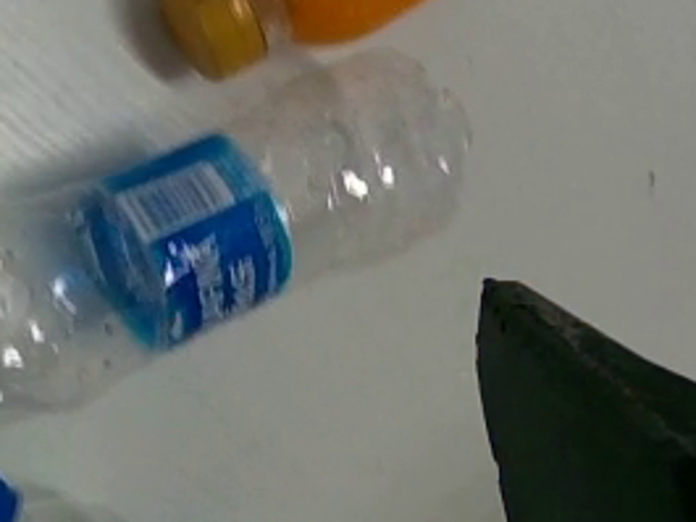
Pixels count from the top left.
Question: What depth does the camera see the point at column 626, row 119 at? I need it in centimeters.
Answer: 47.8

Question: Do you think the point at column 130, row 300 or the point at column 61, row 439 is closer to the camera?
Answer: point at column 130, row 300

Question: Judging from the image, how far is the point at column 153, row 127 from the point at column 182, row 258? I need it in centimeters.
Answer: 7.2

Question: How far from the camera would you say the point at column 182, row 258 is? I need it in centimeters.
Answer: 28.0

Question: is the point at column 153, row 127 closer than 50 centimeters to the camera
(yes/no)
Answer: yes

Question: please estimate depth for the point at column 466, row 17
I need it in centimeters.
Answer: 41.3

